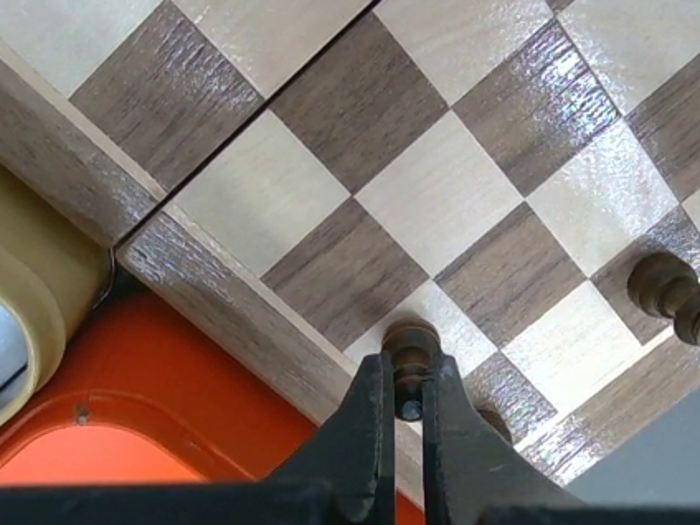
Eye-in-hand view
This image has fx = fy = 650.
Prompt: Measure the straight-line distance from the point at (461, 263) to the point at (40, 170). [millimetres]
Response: around 99 mm

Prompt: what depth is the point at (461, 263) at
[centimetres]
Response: around 16.3 cm

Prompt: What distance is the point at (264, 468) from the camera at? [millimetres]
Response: around 156 mm

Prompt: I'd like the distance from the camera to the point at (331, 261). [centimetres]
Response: around 16.1 cm

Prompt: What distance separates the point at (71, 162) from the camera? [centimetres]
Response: around 14.8 cm

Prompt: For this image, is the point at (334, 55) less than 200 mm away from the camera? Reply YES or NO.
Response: YES

